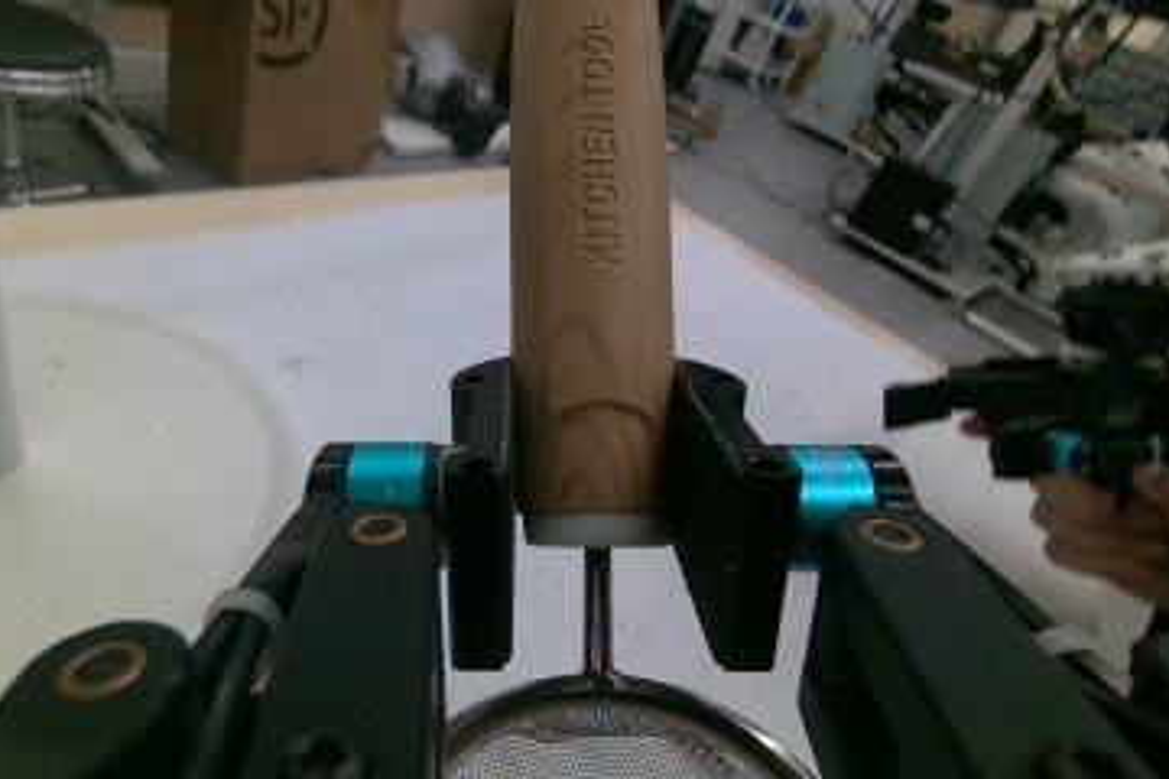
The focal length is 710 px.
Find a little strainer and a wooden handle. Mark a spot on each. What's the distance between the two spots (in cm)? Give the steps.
Little strainer: pixel (602, 722), depth ≈ 8.6 cm
Wooden handle: pixel (592, 183), depth ≈ 9.1 cm
Difference across the image ≈ 6.7 cm
Depth difference = 9.1 − 8.6 = 0.5 cm
Total distance = √(difference across the image² + depth difference²) = √(6.7² + 0.5²) = 6.7 cm
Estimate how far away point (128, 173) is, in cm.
164.1
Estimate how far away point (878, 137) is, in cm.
461.9
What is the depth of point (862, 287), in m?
2.827
